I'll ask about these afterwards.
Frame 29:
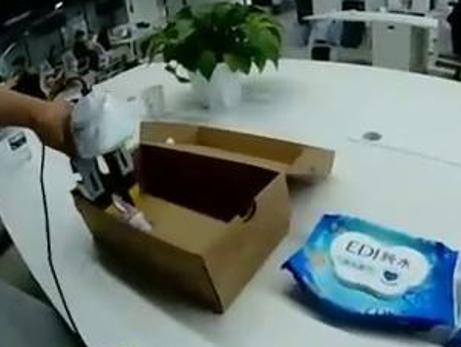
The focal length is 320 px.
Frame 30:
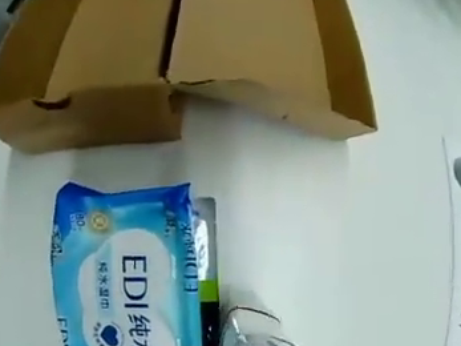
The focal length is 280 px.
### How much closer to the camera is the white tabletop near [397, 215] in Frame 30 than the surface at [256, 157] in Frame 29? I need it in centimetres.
35.6 cm

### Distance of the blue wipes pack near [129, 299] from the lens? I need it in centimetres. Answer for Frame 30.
About 16.8 cm

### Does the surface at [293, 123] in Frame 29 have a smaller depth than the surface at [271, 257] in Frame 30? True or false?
False

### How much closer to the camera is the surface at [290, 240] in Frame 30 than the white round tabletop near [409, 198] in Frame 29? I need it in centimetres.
20.8 cm

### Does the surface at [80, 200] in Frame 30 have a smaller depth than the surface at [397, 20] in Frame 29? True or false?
True

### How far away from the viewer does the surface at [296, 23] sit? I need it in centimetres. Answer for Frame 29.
About 489.8 cm

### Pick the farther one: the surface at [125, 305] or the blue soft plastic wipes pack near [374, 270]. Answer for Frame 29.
The surface at [125, 305]

